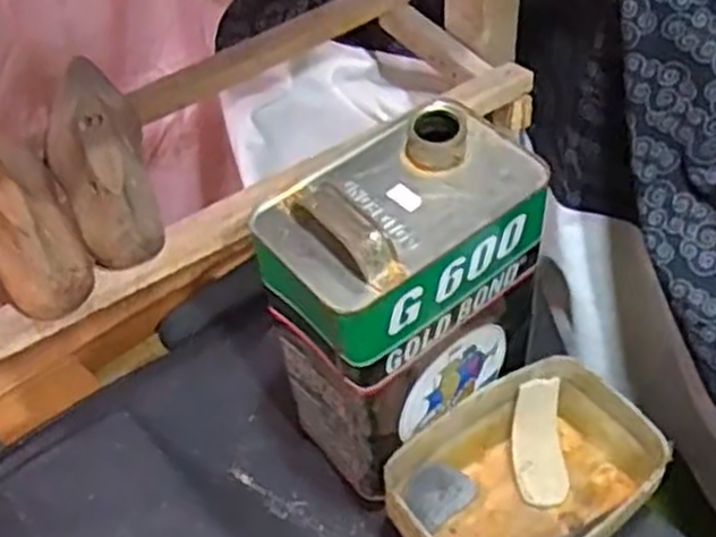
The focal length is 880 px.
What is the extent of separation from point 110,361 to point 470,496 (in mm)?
339

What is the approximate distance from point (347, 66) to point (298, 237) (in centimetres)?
50.4

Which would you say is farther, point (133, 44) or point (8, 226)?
point (133, 44)

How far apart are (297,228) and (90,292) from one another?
152mm

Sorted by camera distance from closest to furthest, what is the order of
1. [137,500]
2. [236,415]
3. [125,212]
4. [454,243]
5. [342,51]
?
1. [454,243]
2. [125,212]
3. [137,500]
4. [236,415]
5. [342,51]

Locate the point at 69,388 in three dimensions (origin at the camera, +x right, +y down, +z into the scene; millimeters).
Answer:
(-250, 104, 763)

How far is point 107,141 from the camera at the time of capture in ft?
1.947

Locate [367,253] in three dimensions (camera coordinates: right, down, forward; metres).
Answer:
(0.005, -0.009, 0.494)

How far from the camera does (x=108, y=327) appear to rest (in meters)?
0.778

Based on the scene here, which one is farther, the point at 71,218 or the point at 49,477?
the point at 49,477

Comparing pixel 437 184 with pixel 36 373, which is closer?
pixel 437 184

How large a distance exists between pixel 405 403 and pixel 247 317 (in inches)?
9.74

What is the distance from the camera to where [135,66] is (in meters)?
1.098

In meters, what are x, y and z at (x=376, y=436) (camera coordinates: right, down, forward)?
(0.012, 0.111, 0.583)

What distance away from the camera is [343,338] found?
508 millimetres

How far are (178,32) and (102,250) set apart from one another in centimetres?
61.6

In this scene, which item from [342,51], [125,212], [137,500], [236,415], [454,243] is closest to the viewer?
[454,243]

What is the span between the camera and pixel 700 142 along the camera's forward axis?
0.684 m

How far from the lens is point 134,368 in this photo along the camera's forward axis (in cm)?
77.3

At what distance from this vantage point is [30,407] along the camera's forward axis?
750 mm

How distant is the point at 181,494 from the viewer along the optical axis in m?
0.676

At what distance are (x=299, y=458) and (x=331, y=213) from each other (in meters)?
0.297

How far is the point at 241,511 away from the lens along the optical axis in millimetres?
681
